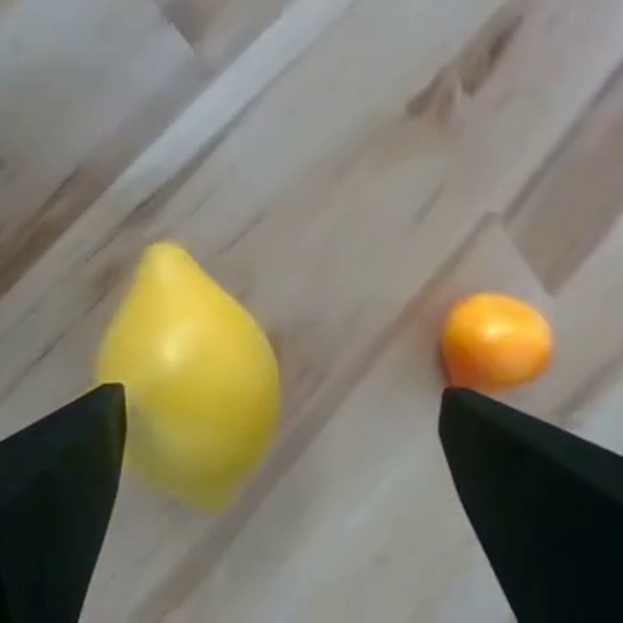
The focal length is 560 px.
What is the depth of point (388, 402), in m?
0.181
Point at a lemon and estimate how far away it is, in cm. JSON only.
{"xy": [187, 397], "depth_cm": 12.0}
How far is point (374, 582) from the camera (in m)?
0.192
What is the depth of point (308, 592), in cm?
18.4
